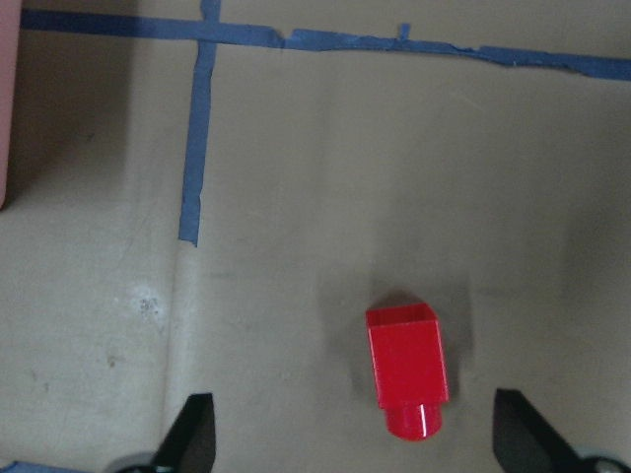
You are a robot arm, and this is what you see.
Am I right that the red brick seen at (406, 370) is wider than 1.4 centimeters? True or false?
true

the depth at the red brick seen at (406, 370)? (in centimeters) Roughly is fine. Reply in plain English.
The distance between the lens and the red brick seen at (406, 370) is 20 centimeters.

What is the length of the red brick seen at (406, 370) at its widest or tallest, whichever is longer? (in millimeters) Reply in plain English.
The span of the red brick seen at (406, 370) along its longest direction is 59 millimeters.

